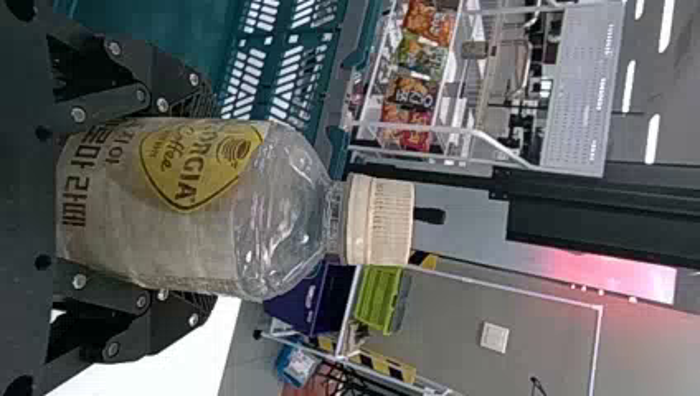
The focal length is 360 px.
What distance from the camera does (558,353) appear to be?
1.737 meters

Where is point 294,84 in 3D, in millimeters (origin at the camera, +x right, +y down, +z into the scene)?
(-81, -148, 475)

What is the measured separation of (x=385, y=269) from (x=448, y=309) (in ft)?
1.492

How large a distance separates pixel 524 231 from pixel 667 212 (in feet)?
1.364

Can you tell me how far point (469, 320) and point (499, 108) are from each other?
6.487 m

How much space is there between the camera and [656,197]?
1.087 meters

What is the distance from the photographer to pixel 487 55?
4.549 feet

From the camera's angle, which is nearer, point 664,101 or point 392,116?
point 392,116

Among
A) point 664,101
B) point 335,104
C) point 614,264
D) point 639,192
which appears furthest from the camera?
point 664,101

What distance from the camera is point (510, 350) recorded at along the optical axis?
5.992ft

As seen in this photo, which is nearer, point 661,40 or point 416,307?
point 416,307

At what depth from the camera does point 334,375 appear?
274.5cm

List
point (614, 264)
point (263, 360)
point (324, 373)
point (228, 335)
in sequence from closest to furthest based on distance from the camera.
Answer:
point (228, 335) → point (614, 264) → point (263, 360) → point (324, 373)

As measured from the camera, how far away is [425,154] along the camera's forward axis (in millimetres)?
1440

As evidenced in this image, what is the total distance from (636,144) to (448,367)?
586.8cm

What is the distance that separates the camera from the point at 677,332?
1.572 meters

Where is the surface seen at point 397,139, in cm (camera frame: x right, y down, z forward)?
(17.2, -23.6, 148.4)

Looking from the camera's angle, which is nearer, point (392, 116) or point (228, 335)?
point (228, 335)

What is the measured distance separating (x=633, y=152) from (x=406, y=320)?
572.8cm

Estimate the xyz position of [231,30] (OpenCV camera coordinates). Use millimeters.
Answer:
(-189, -255, 546)

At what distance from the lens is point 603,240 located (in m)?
1.208

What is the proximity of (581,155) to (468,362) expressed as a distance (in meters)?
1.233

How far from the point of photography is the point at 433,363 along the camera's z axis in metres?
1.968
